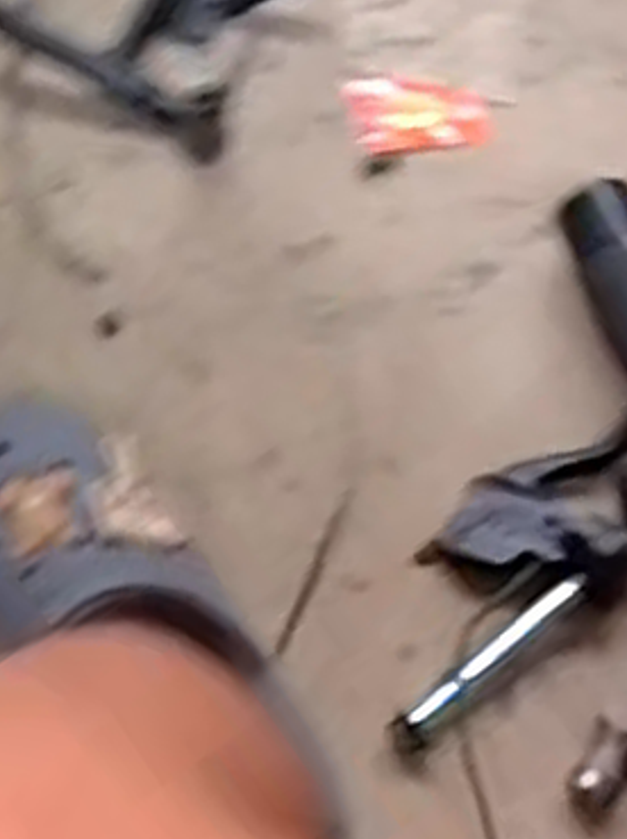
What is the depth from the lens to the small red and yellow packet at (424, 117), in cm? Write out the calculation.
Opposite edges: (348, 120), (486, 104)
True span across the view ≈ 7.8 cm
Apparent span = √((486 − 348)² + (120 − 104)²) = 139 px
Focal length ≈ 1600 px
Depth = focal length × true span ÷ apparent span = 1600 × 7.8 ÷ 139 = 89.8 cm
